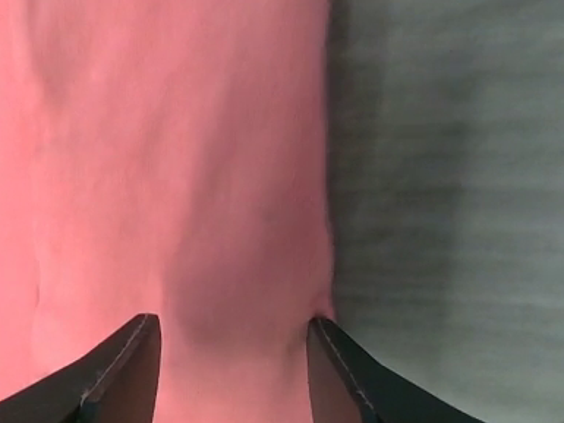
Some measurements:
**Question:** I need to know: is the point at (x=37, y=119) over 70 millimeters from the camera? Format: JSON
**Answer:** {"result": true}

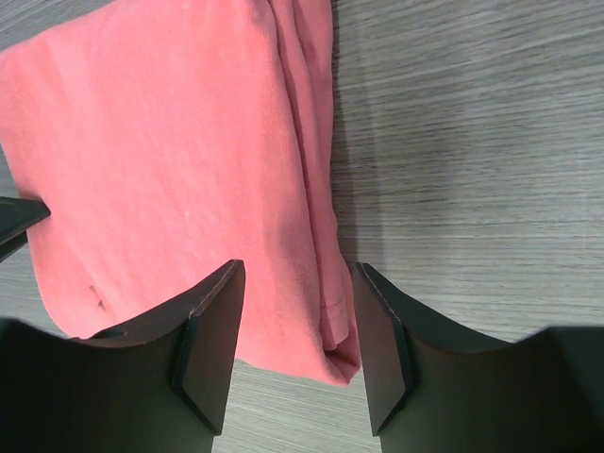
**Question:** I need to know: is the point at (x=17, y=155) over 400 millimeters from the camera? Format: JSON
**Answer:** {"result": false}

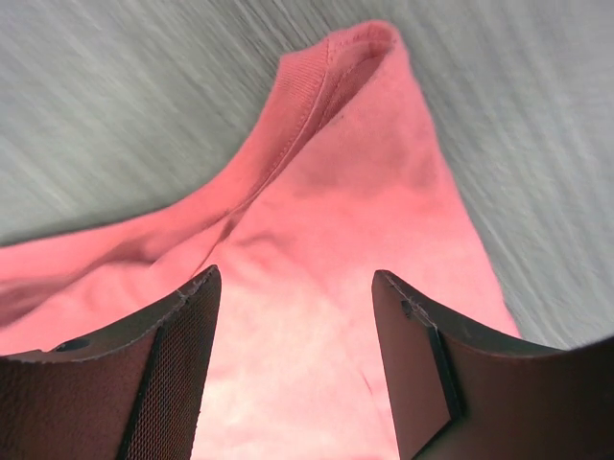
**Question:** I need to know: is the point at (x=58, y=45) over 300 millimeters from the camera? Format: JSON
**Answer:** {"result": false}

